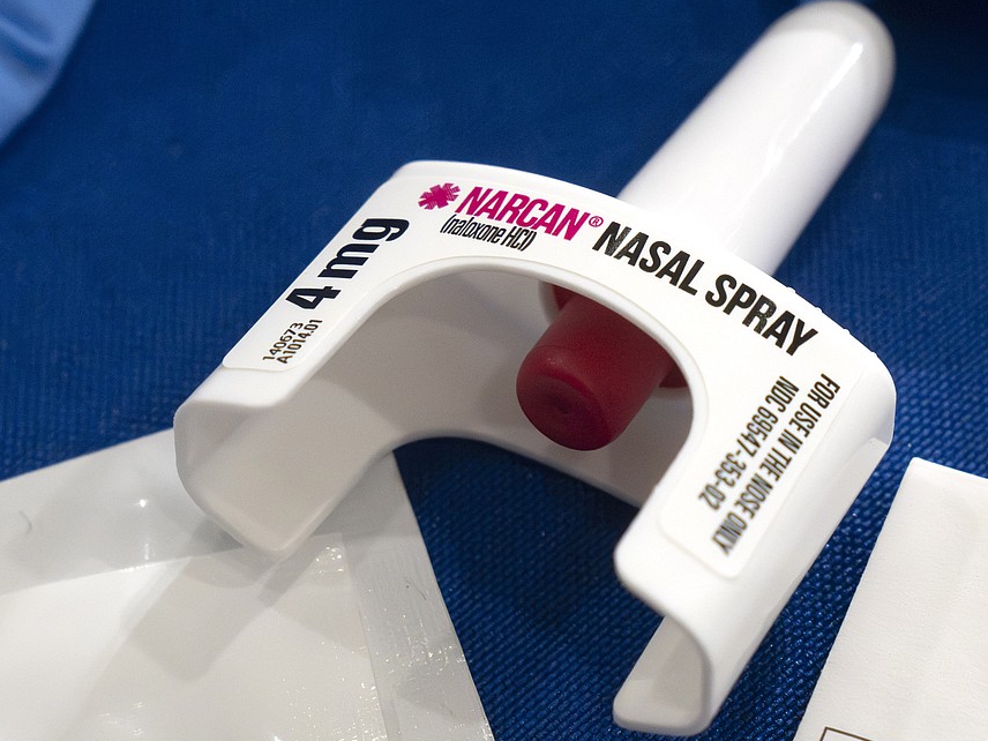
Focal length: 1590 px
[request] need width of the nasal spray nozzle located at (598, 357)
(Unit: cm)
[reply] 3.8cm.
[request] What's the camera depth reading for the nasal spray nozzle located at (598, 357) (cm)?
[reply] 10.7cm.
